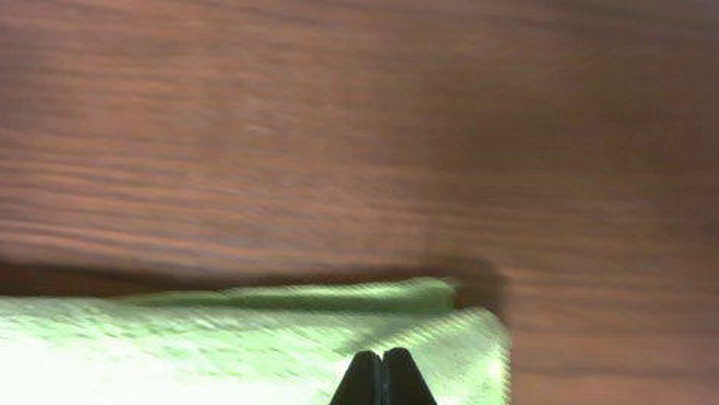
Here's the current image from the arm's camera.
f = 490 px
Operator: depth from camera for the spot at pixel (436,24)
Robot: about 21.6 cm
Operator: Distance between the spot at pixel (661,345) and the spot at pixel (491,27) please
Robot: about 15.3 cm
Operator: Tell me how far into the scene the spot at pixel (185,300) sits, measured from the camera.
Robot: about 19.9 cm
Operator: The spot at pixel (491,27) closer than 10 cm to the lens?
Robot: nope
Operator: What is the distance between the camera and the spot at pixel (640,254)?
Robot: about 20.0 cm
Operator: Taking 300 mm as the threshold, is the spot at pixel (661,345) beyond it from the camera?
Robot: nope
